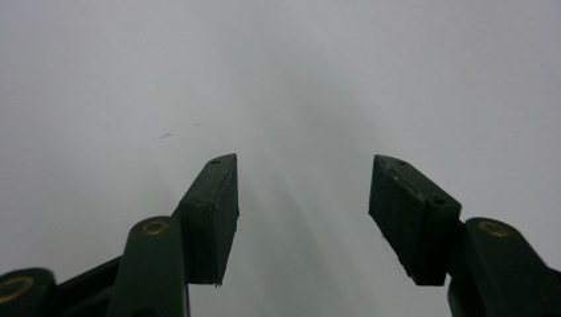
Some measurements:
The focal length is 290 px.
**Find the depth of the spot at (x=453, y=260). Reply in plain English.**
Somewhere near 7.3 cm.

**Find the depth of the spot at (x=462, y=299). Reply in plain English.**
Somewhere near 6.7 cm.

**Find the depth of the spot at (x=64, y=114). Reply in plain English.**
Somewhere near 15.6 cm.

**Find the depth of the spot at (x=218, y=209). Reply in plain English.**
Somewhere near 7.5 cm.

**Find the depth of the spot at (x=123, y=114). Reply in plain English.**
Somewhere near 16.1 cm.

